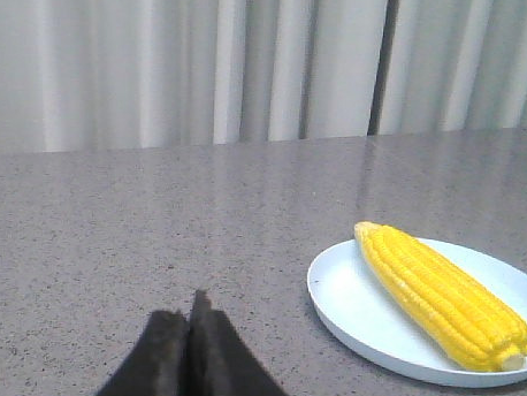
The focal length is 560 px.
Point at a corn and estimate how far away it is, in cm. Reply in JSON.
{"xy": [480, 333], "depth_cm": 36.8}
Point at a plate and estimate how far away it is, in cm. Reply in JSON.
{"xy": [357, 310], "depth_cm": 43.8}
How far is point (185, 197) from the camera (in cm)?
64.3
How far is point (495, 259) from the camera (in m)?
0.477
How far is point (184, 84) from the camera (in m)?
0.798
